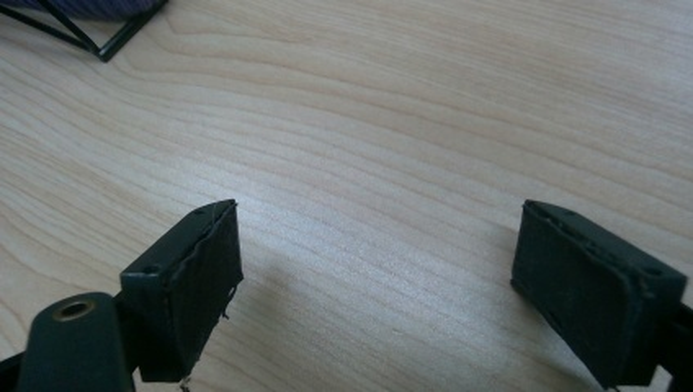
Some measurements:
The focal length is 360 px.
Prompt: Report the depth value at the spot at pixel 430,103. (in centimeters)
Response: about 12.9 cm

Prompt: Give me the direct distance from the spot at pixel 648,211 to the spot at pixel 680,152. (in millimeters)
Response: about 24 mm

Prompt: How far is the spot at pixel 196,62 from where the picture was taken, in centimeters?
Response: about 15.3 cm

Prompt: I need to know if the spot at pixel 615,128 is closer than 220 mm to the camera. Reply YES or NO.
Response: YES

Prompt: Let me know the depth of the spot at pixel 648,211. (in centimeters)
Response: about 10.4 cm

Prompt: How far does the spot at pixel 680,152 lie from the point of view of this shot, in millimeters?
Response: about 110 mm

